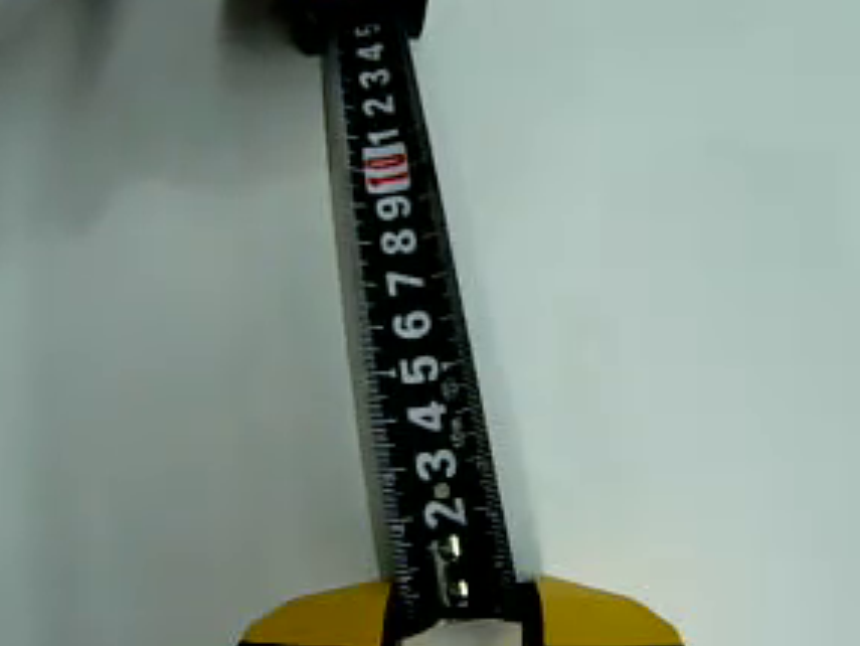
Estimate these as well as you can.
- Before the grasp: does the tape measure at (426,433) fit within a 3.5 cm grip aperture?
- yes
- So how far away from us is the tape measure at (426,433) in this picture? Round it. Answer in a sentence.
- The tape measure at (426,433) lies at roughly 0.12 m from the camera.
